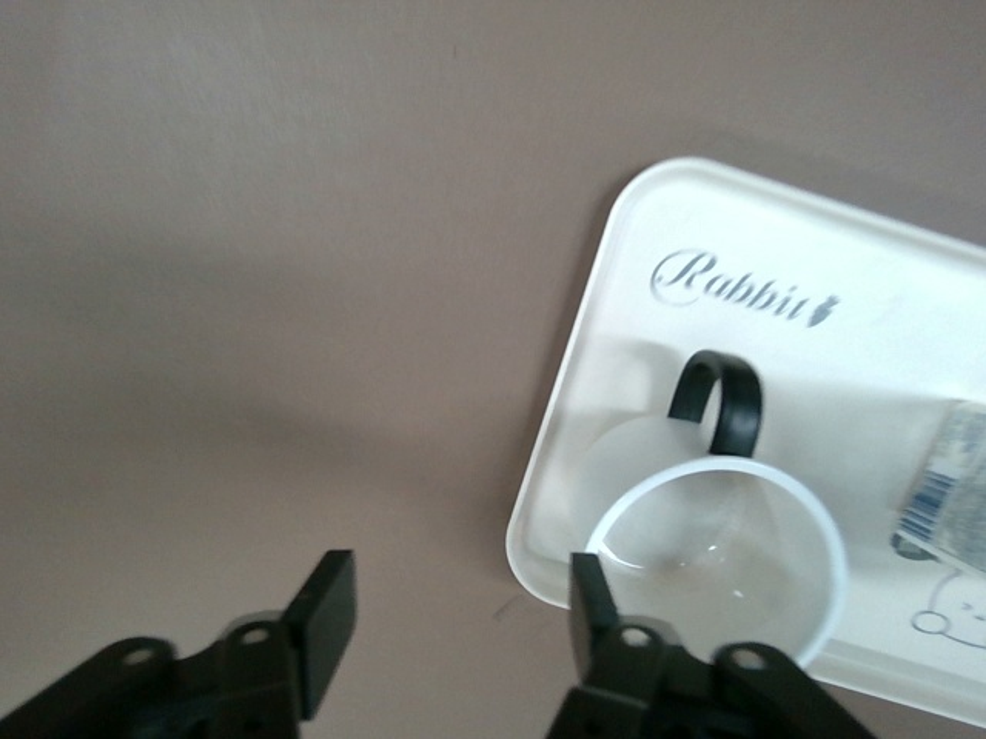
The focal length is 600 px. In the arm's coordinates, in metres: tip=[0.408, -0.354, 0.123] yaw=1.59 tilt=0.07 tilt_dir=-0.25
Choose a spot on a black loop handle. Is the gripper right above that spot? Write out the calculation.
Black loop handle: pixel (737, 427)
Where the gripper would land: (482, 459)
Offset right in the picture ≈ 0.095 m
Offset up in the picture ≈ 0.034 m
Picture right, in the arm's axes = (cos(yaw), sin(yaw)) = (cos(1.59), sin(1.59)) = (-0.019, 1.000)
Picture up, in the arm's axes = (-sin(yaw), cos(yaw)) = (-1.000, -0.019)
Move = offset right × picture right + offset up × picture up = 0.095 × (-0.019, 1.000) + 0.034 × (-1.000, -0.019) = (-0.036, 0.094) m
New position = tip + move = (0.408, -0.354) + (-0.036, 0.094) = (0.372, -0.260) m
Length of the move = √((-0.036)² + 0.094²) = 0.101 m
Lined up (within 0.02 m)? 0.101 ≥ 0.02, so no
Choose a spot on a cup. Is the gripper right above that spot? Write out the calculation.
Cup: pixel (714, 545)
Where the gripper would land: (482, 459)
Offset right in the picture ≈ 0.114 m
Offset up in the picture ≈ -0.045 m
Picture right, in the arm's axes = (cos(yaw), sin(yaw)) = (cos(1.59), sin(1.59)) = (-0.019, 1.000)
Picture up, in the arm's axes = (-sin(yaw), cos(yaw)) = (-1.000, -0.019)
Move = offset right × picture right + offset up × picture up = 0.114 × (-0.019, 1.000) + (-0.045) × (-1.000, -0.019) = (0.043, 0.115) m
New position = tip + move = (0.408, -0.354) + (0.043, 0.115) = (0.451, -0.239) m
Length of the move = √(0.043² + 0.115²) = 0.123 m
Lined up (within 0.02 m)? 0.123 ≥ 0.02, so no
